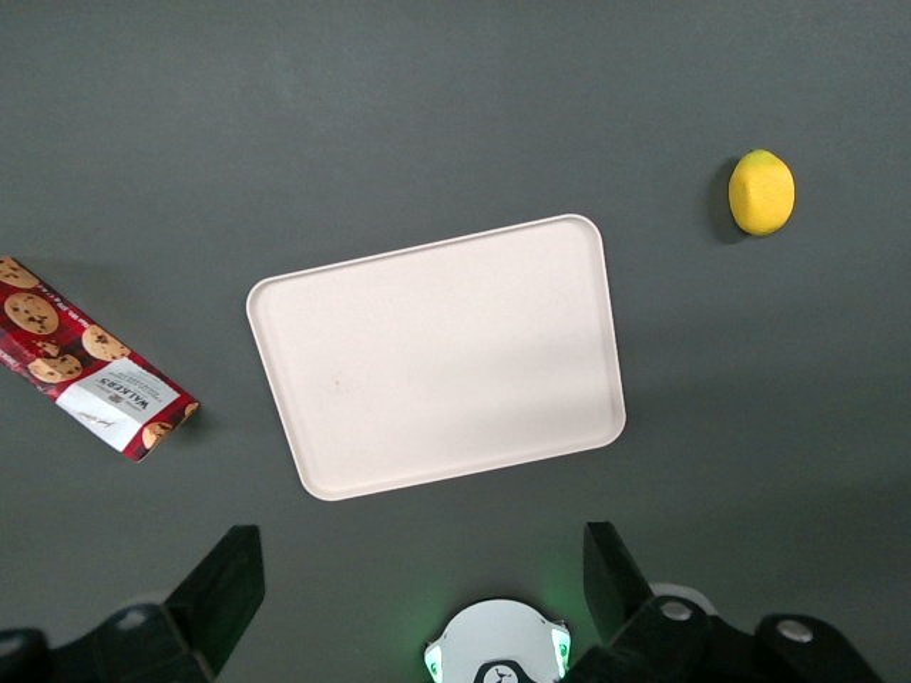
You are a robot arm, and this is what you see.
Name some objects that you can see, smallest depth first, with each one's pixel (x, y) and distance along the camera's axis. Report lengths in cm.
- yellow lemon: [762, 191], 52.0 cm
- red cookie box: [104, 384], 52.9 cm
- white rectangular tray: [494, 349], 59.0 cm

